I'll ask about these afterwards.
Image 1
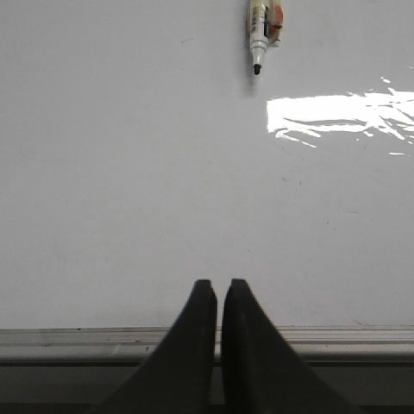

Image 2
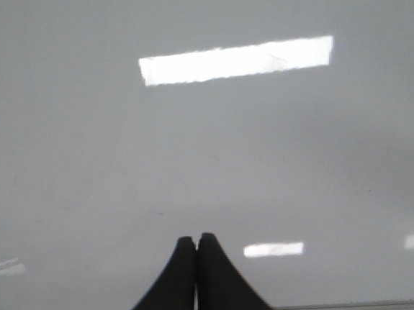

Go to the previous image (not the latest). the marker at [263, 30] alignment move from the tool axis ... right: 38 millimeters, up: 72 millimeters
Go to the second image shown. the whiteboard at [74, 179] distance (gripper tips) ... 249 millimeters
